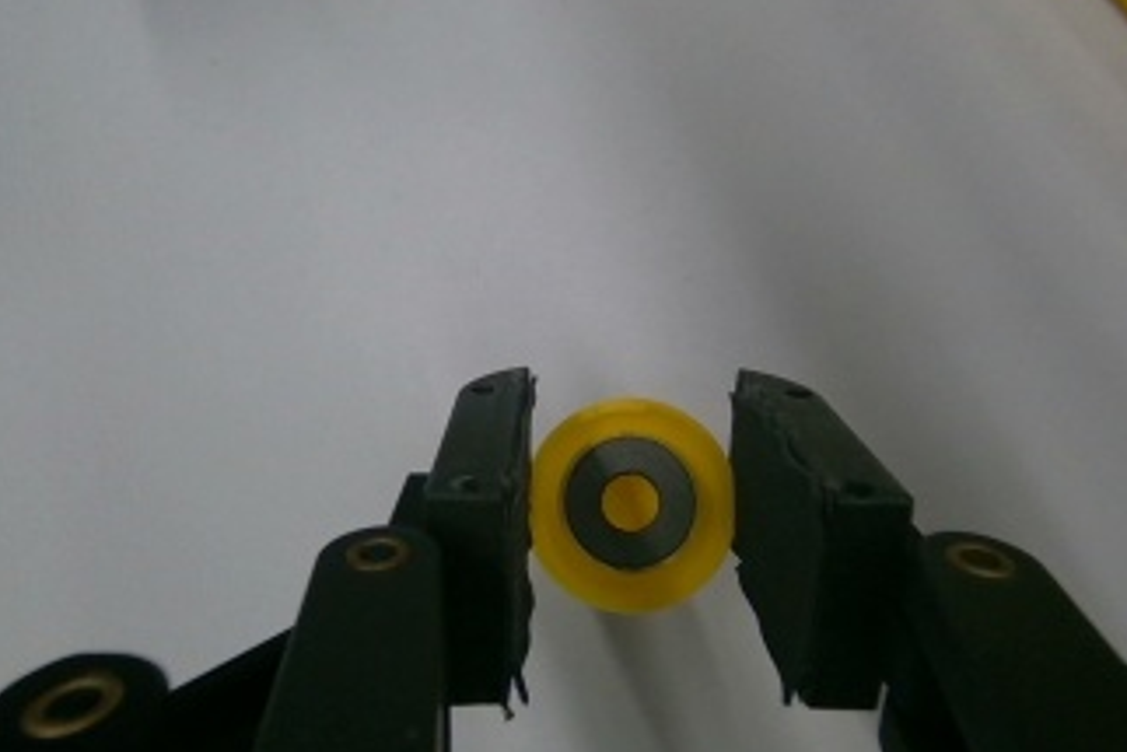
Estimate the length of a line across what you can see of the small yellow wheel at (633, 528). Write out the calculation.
Actual size ≈ 2.3 cm
Endpoints: (633, 400), (633, 610)
Size in pixels = 610 - 400 = 210 px
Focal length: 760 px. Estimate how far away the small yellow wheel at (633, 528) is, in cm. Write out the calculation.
Distance = focal length · actual size / size in pixels = 760 · 2.3 / 210 = 8.3 cm
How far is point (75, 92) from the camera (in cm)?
17.4
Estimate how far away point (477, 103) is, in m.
0.17
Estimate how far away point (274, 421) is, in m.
0.14
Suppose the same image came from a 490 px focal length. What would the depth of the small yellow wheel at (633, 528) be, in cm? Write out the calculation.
Distance = focal length · actual size / size in pixels = 490 · 2.3 / 210 = 5.4 cm
